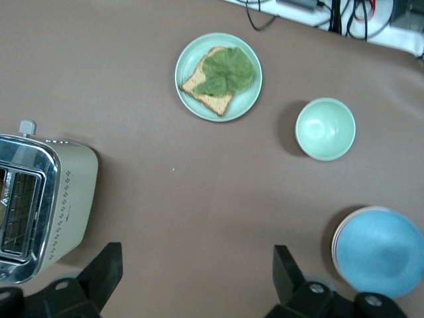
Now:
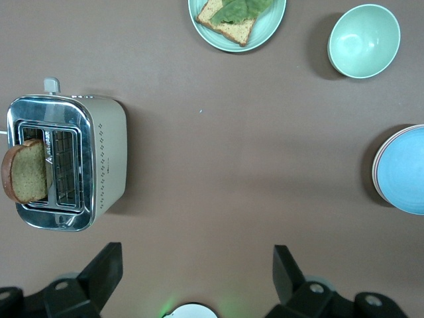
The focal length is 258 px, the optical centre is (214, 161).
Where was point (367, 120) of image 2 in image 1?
[328, 197]
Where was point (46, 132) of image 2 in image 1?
[9, 173]
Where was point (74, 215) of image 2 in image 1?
[16, 265]
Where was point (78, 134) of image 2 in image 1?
[42, 179]
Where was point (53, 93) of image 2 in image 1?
[27, 135]
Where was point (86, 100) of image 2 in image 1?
[59, 146]
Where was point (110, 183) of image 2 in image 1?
[67, 232]
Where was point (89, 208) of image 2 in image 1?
[37, 258]
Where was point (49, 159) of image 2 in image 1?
[4, 201]
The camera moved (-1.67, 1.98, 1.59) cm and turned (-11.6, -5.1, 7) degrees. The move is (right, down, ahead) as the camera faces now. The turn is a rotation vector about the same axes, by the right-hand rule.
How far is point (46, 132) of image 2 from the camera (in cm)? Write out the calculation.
In image 1: (9, 173)
Lens distortion: small
With the camera's turn undone = (9, 173) rotated by (11.6, 5.1, -7) degrees = (43, 144)
Disparity in y = 144 − 132 = 12 px
Pixels from centre = 144 − 161 = -17 px
Depth = (focal length × move down − pixels from centre × move ahead) / disparity = (258 × 1.98 − (-17) × 1.59) / 12 = (510.84 − (-27.03)) / 12 = 537.87 / 12 = 44.8 cm
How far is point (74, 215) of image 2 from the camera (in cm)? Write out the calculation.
In image 1: (16, 265)
Lens distortion: small
With the camera's turn undone = (16, 265) rotated by (11.6, 5.1, -7) degrees = (70, 223)
Disparity in y = 223 − 215 = 8 px, too small to triangulate
Depth by eye ≈ 47.9 cm
